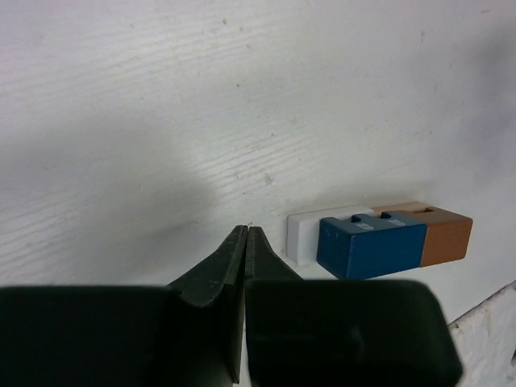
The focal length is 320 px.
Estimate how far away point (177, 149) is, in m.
0.177
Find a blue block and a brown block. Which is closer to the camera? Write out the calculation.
Blue block: pixel (363, 246), depth ≈ 18.3 cm
Brown block: pixel (448, 231), depth ≈ 20.9 cm
Comparison: 18.3 < 20.9
Closer: blue block
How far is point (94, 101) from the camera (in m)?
0.155
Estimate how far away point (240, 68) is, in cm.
18.2
